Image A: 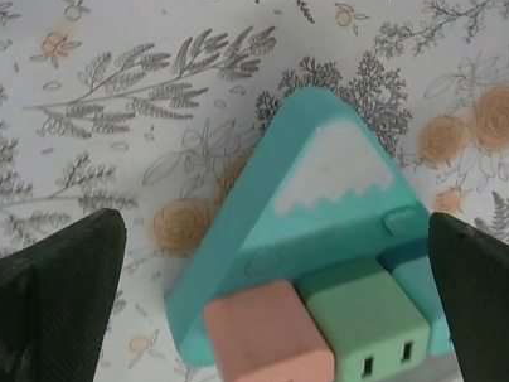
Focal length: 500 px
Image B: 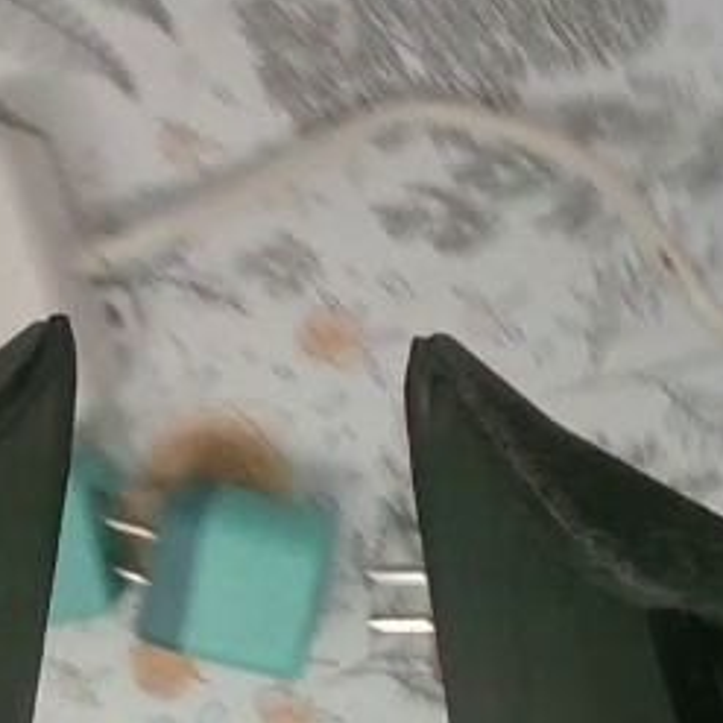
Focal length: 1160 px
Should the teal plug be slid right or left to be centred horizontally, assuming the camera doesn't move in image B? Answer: right
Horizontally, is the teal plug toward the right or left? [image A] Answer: right
